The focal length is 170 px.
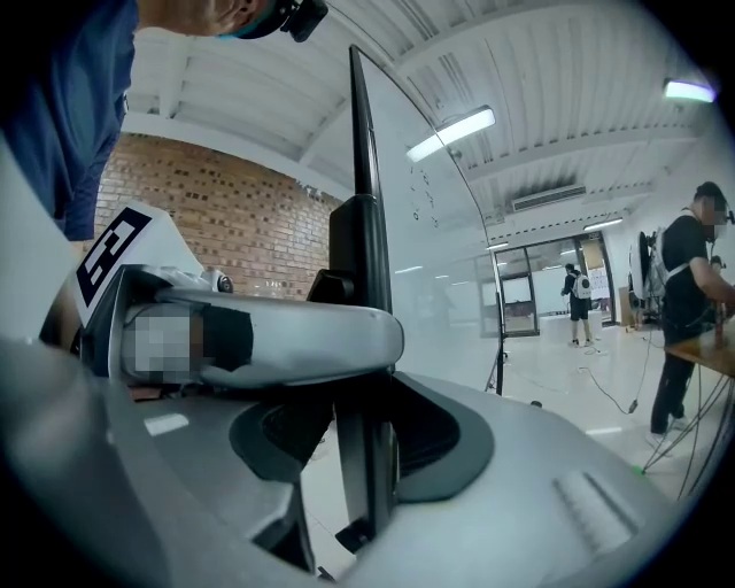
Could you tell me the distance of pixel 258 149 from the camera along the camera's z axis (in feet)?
3.449

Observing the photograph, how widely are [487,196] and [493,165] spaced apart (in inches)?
26.02

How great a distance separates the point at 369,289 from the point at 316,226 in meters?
1.510

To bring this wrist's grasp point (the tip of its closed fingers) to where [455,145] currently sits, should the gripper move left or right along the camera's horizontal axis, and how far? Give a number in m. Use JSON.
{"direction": "right", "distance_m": 0.731}

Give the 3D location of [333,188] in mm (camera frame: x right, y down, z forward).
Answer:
(-349, -1030, 1614)

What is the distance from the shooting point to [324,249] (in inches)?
57.49

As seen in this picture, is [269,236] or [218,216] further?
[269,236]

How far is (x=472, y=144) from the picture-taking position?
127.0 centimetres

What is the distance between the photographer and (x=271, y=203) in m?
1.129

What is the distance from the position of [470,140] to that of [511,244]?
2.478 m

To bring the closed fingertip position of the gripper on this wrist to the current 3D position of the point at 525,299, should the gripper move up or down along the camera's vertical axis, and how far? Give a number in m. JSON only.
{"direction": "down", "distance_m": 0.131}

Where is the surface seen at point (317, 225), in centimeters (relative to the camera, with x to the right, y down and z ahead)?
(-43.9, -55.8, 143.5)

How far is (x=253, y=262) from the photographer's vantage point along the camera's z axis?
3.314 ft

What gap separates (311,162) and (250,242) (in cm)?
103.8

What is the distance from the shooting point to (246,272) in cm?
97.2

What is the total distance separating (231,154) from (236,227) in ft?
2.041

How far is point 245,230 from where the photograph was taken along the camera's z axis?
38.61 inches

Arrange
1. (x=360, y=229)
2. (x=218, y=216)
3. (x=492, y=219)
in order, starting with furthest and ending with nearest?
1. (x=492, y=219)
2. (x=218, y=216)
3. (x=360, y=229)

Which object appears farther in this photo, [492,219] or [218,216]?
[492,219]

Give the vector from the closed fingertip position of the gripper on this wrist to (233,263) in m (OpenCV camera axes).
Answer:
(-0.824, -0.214, 0.809)

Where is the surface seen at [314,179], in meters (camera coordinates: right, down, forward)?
(-0.508, -1.041, 1.447)

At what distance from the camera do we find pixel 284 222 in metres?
1.202

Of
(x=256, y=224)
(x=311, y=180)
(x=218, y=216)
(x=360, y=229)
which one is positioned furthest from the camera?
(x=311, y=180)

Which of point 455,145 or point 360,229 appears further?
point 455,145

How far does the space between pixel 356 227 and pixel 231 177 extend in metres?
1.454

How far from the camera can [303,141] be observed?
126.5cm

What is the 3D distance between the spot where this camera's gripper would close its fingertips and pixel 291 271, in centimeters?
125.0
